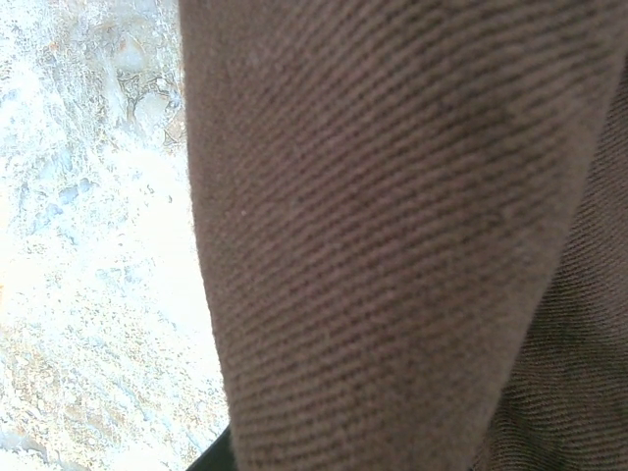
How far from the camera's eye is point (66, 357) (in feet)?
0.447

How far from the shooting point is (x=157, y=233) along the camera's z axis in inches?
5.04

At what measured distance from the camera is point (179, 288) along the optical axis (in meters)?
0.127

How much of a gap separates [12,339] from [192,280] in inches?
3.00

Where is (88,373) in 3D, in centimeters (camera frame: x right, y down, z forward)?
(-8.1, 4.8, 13.5)

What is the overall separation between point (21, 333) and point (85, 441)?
4.6cm

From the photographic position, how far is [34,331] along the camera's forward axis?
0.453 ft

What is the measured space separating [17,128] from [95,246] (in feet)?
0.171

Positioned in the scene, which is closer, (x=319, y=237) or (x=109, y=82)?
(x=319, y=237)

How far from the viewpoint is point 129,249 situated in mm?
130

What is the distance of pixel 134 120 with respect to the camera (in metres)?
0.128

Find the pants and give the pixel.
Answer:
(392, 235)

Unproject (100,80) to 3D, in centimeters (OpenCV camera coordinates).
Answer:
(-7.4, -5.3, 13.0)

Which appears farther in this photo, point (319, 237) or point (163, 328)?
point (163, 328)

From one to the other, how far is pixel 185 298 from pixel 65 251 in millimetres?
49

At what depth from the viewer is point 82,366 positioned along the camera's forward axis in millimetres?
135

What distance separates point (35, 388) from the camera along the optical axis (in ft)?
0.456
